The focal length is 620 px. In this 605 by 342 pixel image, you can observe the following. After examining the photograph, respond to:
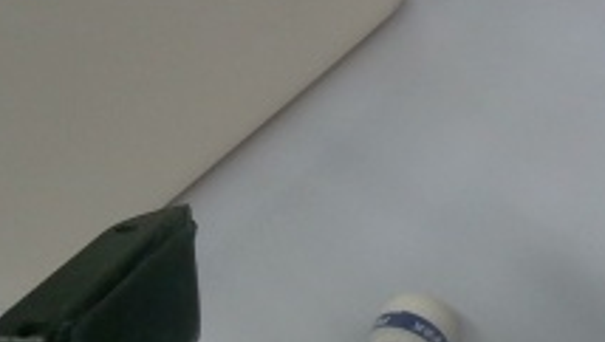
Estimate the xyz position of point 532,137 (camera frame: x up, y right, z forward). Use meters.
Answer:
(0.014, 0.094, 0.242)

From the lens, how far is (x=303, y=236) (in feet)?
0.783

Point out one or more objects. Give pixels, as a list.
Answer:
- blue band (416, 326)

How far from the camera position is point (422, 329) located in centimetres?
17.7

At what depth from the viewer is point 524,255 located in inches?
8.29

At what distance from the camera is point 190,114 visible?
235mm

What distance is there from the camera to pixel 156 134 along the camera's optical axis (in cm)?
22.9

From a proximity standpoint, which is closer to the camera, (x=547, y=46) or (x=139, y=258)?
(x=139, y=258)

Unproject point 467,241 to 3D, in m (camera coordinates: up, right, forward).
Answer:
(-0.026, 0.061, 0.220)

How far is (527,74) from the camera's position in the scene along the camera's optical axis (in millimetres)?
264

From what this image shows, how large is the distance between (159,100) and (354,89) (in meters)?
0.094

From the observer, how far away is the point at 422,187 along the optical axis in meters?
0.239

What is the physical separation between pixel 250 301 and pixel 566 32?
7.30 inches

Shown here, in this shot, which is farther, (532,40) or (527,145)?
(532,40)

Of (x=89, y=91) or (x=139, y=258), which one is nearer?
(x=139, y=258)

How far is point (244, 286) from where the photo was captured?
231 mm

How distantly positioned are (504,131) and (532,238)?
53 millimetres

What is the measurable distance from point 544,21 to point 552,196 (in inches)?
4.00
